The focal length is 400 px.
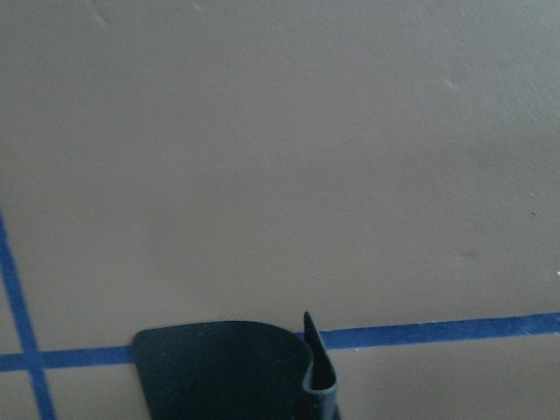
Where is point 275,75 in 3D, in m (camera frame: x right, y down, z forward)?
(-0.003, -0.058, 0.176)

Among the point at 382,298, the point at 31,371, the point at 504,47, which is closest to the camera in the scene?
the point at 504,47

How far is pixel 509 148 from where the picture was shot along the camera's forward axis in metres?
0.17

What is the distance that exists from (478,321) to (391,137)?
97 millimetres

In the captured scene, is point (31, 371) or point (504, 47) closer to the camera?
point (504, 47)

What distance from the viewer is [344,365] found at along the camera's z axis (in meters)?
0.20

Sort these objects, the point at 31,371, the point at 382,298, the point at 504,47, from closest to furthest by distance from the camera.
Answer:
the point at 504,47 < the point at 382,298 < the point at 31,371

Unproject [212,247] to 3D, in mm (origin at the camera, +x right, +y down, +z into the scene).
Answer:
(-33, 19, 195)

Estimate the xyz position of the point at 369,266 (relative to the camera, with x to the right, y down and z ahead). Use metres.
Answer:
(0.041, 0.027, 0.189)

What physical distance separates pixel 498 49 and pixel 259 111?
0.337 ft

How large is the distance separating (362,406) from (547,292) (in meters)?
0.10

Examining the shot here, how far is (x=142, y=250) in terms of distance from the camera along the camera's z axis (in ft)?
0.65

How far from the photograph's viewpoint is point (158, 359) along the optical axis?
0.687 feet

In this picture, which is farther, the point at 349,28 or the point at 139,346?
the point at 139,346

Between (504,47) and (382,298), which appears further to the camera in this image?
(382,298)

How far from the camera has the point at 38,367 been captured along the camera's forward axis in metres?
0.22

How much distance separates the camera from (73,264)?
20.5 cm

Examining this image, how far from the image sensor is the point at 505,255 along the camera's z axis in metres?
0.18

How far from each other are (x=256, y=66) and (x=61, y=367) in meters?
0.19

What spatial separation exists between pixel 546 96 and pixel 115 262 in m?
0.21

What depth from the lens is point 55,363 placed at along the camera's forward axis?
0.710 ft

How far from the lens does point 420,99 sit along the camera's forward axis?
0.17 metres

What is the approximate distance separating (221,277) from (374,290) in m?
0.07
